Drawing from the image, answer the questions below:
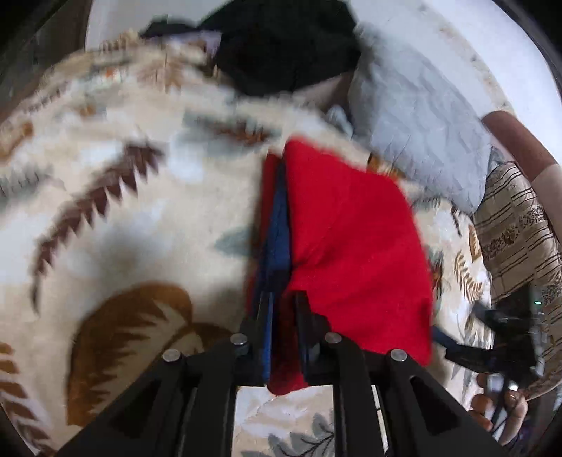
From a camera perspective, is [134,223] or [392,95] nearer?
[134,223]

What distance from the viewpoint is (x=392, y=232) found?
20.7cm

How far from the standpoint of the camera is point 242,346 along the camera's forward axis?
0.071 meters

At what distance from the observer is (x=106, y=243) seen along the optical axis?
0.137 meters

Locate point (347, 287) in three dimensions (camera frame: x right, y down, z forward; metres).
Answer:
(0.051, 0.034, 0.154)

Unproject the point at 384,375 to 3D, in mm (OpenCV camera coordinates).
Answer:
(37, 48, 59)

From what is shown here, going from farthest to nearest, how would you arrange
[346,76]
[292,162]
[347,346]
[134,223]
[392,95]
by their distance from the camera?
[346,76] → [392,95] → [292,162] → [134,223] → [347,346]

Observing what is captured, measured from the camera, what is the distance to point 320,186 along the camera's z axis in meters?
0.193

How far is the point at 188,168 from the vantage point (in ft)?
0.687

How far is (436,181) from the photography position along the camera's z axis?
424 mm

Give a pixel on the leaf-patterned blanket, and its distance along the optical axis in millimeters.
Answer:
(141, 211), 164 millimeters

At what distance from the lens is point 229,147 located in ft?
0.819

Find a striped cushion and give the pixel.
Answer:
(520, 239)

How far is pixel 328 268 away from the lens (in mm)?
150

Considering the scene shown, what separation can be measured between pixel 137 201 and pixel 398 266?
0.835 ft

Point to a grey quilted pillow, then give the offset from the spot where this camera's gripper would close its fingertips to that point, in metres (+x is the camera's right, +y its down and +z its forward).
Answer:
(415, 141), offset (0.291, -0.251, 0.231)

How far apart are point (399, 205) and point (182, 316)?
27.6cm

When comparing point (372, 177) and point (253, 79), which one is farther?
point (253, 79)

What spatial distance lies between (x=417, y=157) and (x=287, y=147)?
0.352 metres

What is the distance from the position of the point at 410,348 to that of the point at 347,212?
14.4cm
